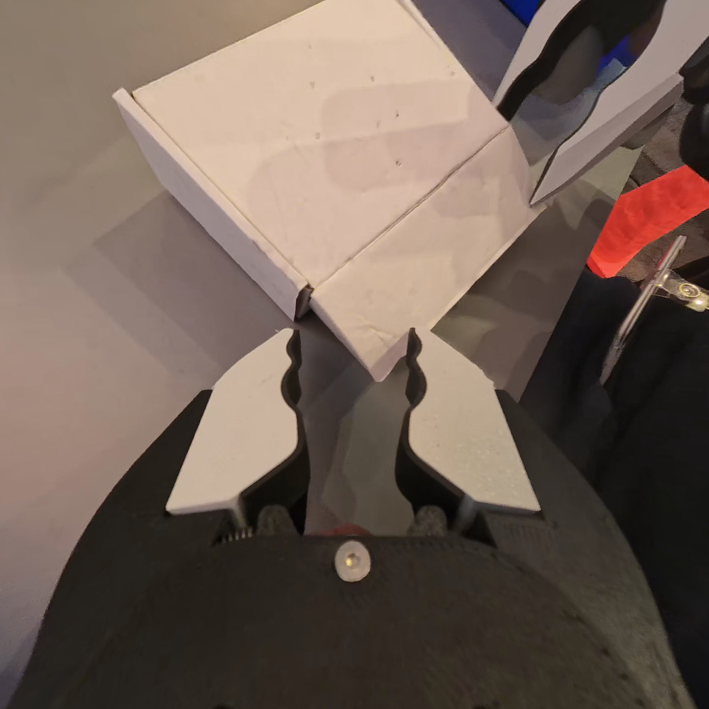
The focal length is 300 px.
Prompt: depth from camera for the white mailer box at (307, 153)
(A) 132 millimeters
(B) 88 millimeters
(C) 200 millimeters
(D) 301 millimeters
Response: A

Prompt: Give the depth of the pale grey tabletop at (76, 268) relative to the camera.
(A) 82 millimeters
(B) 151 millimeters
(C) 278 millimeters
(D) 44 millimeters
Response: B

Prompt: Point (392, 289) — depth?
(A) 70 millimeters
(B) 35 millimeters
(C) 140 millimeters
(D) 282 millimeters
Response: C

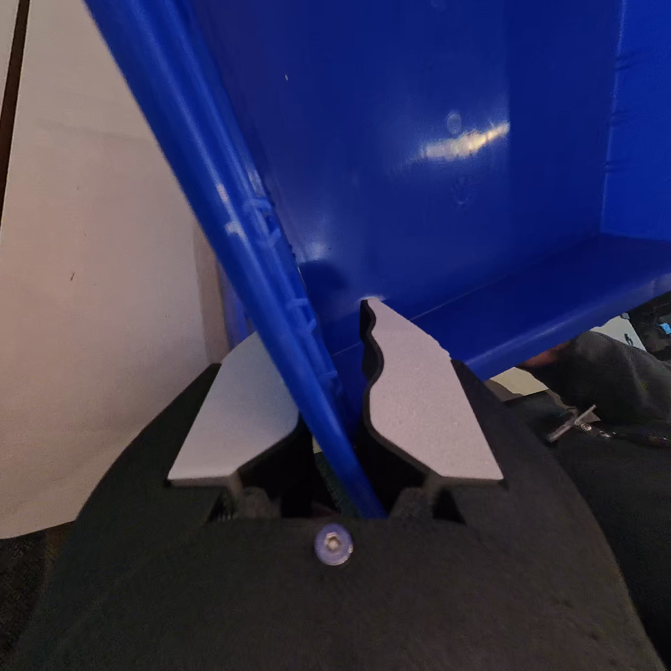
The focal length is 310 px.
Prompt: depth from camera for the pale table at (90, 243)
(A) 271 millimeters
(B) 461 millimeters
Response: A

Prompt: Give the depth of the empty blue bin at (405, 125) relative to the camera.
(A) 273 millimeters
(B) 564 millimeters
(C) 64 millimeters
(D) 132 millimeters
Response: D

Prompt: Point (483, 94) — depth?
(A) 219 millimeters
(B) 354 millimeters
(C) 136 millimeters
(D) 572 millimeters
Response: C

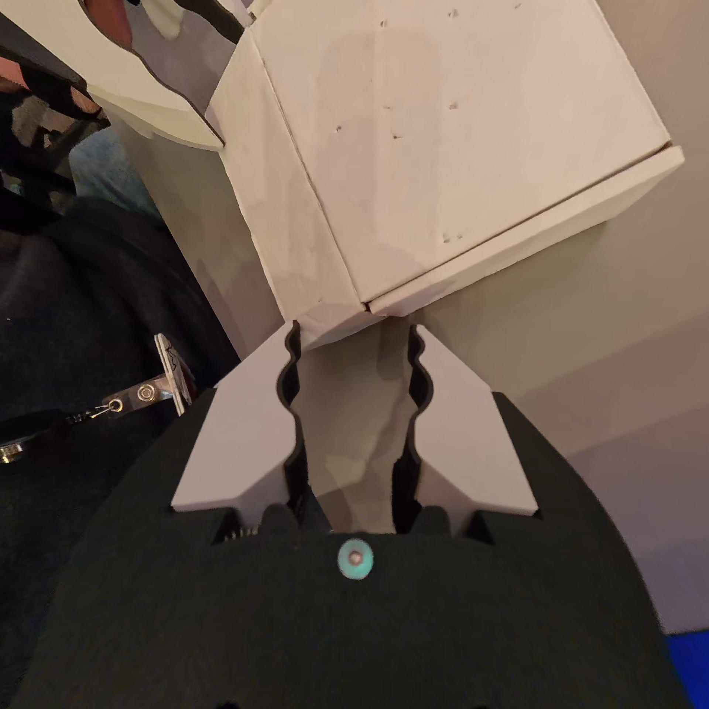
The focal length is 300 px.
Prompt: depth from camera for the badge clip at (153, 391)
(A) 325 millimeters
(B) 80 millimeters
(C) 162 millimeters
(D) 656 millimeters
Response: C

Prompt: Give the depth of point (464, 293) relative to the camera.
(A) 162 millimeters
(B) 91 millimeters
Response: A

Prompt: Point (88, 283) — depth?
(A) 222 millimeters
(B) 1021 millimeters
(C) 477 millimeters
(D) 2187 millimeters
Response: A

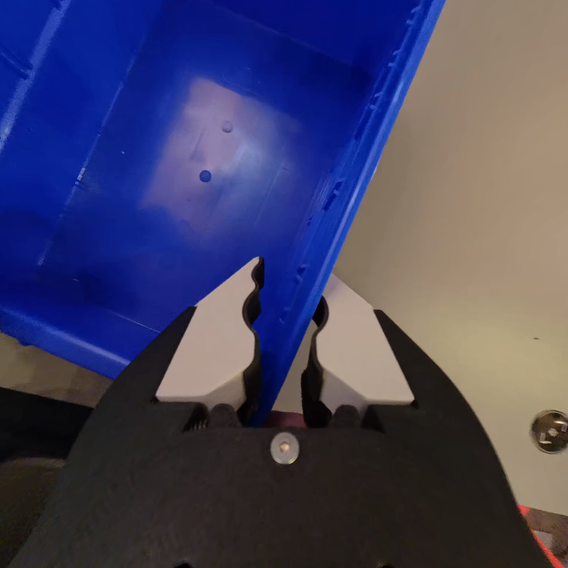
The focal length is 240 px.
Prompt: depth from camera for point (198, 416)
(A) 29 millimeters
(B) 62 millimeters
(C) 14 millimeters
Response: B

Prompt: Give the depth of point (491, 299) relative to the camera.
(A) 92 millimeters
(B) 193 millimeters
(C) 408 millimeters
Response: B

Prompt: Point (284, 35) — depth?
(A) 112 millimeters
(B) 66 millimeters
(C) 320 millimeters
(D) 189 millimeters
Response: D

